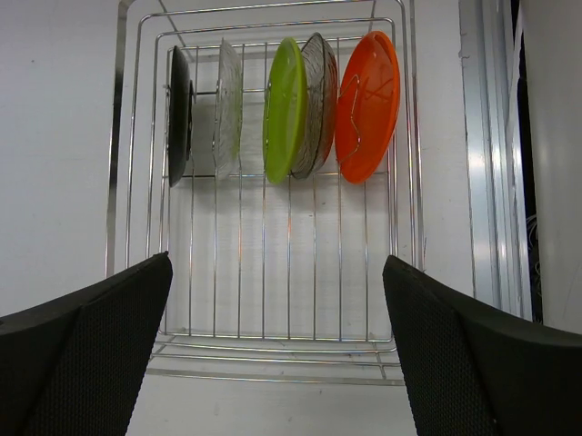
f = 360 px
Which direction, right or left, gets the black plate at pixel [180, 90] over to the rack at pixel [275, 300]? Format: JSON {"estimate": "right"}
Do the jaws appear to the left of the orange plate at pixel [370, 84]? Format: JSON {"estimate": true}
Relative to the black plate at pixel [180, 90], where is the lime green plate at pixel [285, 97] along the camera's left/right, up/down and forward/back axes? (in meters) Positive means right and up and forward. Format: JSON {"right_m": 0.102, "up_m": -0.007, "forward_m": 0.003}
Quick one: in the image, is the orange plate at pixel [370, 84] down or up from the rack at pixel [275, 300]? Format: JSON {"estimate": "up"}
